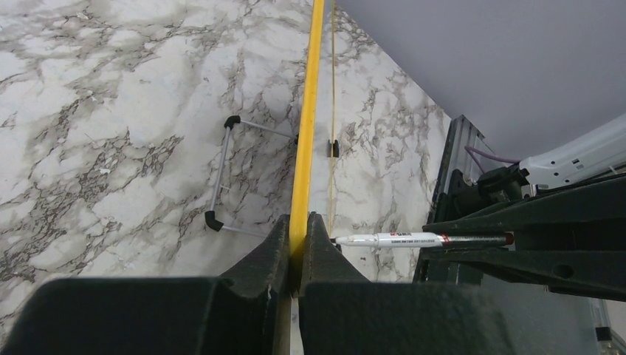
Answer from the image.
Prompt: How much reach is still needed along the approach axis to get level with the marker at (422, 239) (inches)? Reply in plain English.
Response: The approach-axis offset between the TCP and the marker at (422, 239) is 1.1 inches.

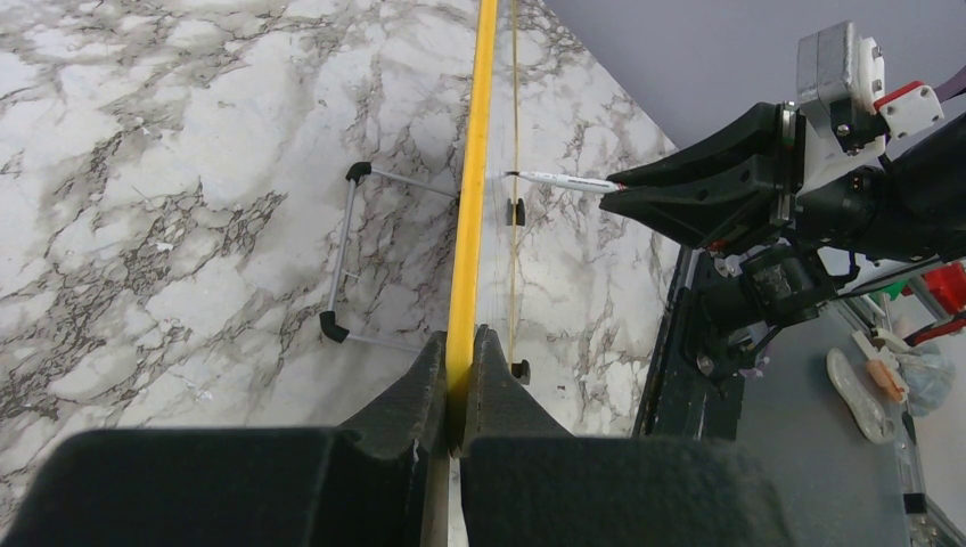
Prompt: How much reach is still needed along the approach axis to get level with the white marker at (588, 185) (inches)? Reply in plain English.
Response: The approach-axis offset between the TCP and the white marker at (588, 185) is 8.3 inches.

